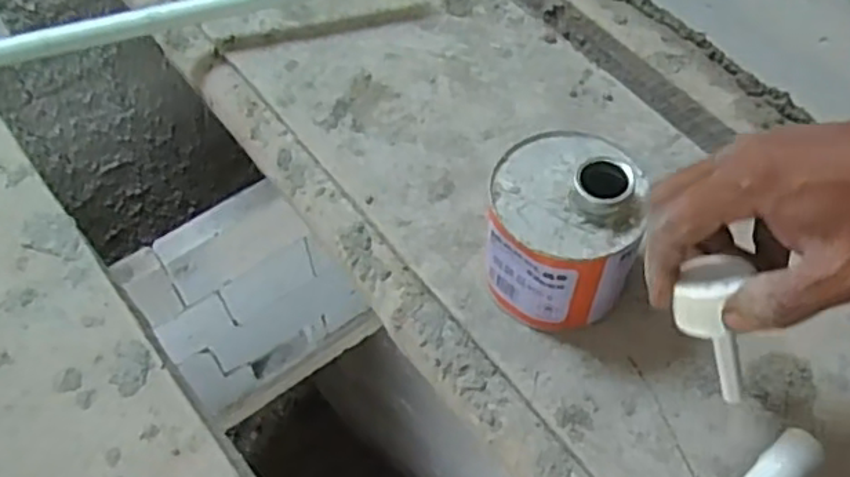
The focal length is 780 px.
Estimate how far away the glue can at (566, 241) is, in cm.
51.1
